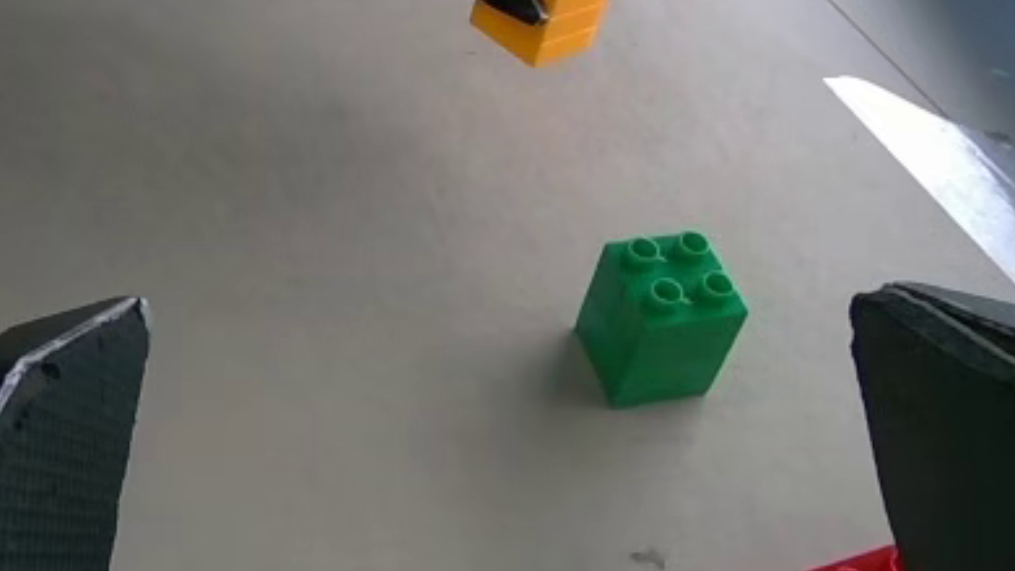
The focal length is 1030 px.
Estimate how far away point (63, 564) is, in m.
0.078
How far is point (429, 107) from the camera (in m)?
0.350
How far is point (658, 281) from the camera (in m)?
0.257
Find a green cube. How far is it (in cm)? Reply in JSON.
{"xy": [663, 315], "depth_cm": 25.5}
